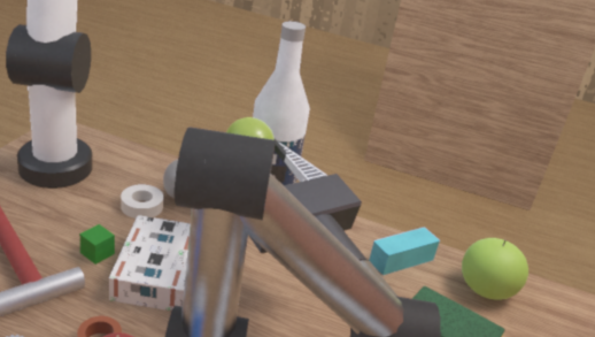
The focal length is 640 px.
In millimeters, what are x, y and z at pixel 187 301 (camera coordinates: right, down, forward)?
(-98, 119, 564)

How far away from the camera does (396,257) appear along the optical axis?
0.894 m

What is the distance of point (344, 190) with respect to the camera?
755 millimetres

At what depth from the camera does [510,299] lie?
90.1cm

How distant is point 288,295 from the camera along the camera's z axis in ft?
2.741

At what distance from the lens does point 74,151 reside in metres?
0.970

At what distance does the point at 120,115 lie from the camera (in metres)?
2.872

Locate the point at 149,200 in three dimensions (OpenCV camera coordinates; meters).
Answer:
(-0.219, 0.048, 0.931)

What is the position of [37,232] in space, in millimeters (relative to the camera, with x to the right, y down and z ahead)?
(-361, 90, 857)

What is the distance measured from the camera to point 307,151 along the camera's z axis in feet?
9.316

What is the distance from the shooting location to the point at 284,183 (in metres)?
0.911

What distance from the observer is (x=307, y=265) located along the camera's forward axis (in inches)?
21.81
